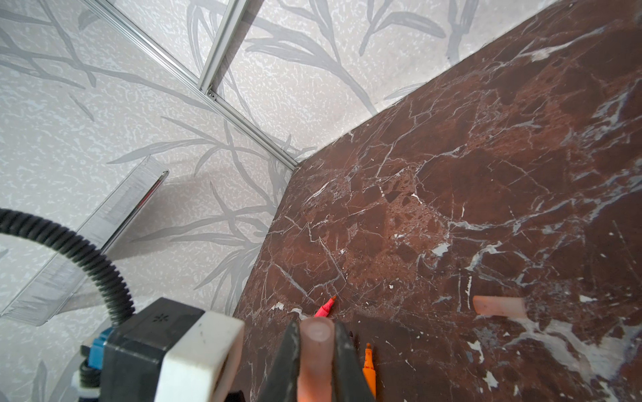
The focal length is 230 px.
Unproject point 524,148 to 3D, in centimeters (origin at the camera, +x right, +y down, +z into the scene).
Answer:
(25.0, -6.0, 26.6)

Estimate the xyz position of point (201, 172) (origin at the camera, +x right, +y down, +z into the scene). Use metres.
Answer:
(-0.351, -0.091, 0.712)

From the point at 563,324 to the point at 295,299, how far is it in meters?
0.37

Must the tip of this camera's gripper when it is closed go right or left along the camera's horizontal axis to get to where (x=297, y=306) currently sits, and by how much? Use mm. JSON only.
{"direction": "left", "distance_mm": 28}

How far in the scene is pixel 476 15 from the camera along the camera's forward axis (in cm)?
40.9

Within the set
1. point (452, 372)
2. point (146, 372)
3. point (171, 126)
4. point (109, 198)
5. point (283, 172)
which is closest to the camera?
point (146, 372)

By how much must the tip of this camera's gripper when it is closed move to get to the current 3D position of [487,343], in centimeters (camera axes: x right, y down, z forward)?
(16.0, 6.8, 11.0)

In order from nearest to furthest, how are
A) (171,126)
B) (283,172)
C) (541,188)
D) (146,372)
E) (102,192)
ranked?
1. (146,372)
2. (541,188)
3. (102,192)
4. (171,126)
5. (283,172)

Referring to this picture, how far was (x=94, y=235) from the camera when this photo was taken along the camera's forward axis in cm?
45.0

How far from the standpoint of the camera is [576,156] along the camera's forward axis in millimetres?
225

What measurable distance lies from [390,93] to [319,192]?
11.67 inches

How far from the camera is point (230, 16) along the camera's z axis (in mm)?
518

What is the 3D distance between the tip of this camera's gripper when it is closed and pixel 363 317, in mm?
250

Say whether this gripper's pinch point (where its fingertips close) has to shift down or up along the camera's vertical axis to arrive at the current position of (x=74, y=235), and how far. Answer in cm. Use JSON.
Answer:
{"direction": "up", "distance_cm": 3.6}

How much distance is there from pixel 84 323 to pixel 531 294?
78.1 centimetres

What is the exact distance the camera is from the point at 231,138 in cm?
79.3

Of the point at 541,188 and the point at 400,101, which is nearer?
the point at 541,188

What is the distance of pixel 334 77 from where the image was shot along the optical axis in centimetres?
58.9

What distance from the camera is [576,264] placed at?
0.19 m

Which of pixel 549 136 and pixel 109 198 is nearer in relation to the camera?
pixel 549 136

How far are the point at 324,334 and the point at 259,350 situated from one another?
45.1cm

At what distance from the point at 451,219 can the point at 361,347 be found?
0.19m

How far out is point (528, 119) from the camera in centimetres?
28.0

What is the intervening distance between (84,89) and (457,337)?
2.941ft

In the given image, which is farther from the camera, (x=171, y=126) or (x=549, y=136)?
(x=171, y=126)

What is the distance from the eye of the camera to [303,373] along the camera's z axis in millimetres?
81

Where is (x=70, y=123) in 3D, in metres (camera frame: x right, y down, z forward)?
(-0.587, -0.181, 0.548)
